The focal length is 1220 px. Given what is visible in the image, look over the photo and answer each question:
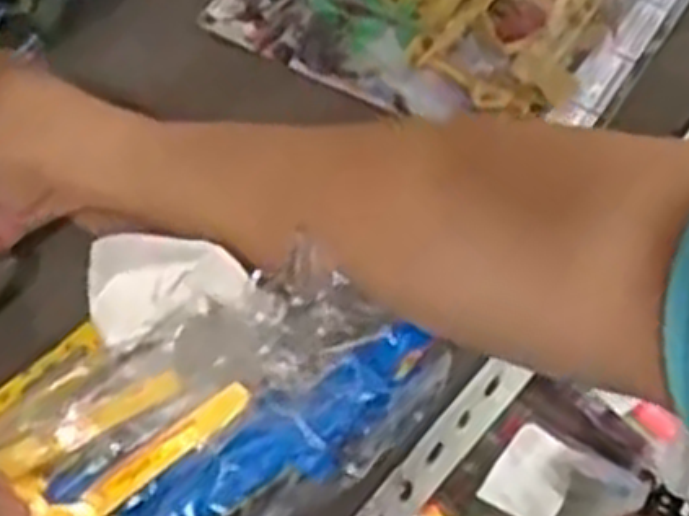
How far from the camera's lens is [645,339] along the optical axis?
37.1 centimetres

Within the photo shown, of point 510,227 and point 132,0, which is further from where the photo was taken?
point 132,0

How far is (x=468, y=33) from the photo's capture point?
1.895ft

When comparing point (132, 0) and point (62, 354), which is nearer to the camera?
point (62, 354)

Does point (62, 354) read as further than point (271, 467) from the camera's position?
Yes

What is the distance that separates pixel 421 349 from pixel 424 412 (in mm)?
37

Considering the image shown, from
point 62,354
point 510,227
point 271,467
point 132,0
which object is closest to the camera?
point 510,227

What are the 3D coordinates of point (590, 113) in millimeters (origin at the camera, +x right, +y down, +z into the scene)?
(119, -70, 582)

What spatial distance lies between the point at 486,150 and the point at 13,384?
0.240 metres

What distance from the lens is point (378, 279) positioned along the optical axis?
0.407 meters

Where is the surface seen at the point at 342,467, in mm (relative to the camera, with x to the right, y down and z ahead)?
(0, 76, 440)

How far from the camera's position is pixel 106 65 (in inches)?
24.99

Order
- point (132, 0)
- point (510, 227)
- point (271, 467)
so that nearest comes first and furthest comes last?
point (510, 227)
point (271, 467)
point (132, 0)

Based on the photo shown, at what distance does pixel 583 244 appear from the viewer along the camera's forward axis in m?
0.366

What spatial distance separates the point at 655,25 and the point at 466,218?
284mm

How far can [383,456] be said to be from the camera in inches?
17.92

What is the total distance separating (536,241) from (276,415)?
0.378 ft

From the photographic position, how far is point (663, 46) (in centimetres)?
59.4

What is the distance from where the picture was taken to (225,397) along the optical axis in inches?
16.33

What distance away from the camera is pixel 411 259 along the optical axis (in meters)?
0.393

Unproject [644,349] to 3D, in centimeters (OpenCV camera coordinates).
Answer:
(9.3, 2.8, 37.3)

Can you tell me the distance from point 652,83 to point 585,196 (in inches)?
9.09
